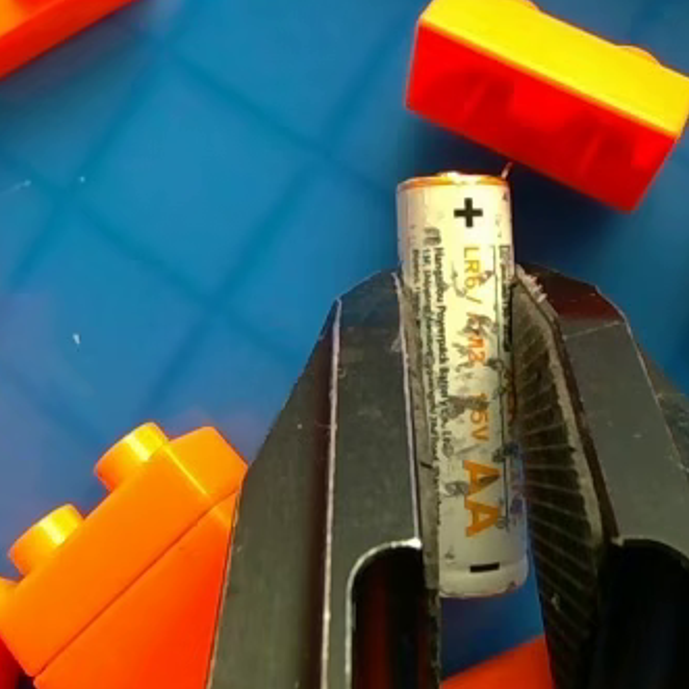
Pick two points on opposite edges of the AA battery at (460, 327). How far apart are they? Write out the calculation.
True size ≈ 4.6 cm
Edges: (452, 173), (474, 597)
Size in the image = √((474 − 452)² + (597 − 173)²) = 425 px
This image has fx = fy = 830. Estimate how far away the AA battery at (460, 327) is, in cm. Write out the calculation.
Distance = focal length × true size ÷ size in the image = 830 × 4.6 ÷ 425 = 9.0 cm
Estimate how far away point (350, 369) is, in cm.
7.6
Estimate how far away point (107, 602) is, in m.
0.10
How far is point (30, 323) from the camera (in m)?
0.12
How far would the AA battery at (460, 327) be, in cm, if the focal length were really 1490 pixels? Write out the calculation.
Distance = focal length × true size ÷ size in the image = 1490 × 4.6 ÷ 425 = 16.1 cm
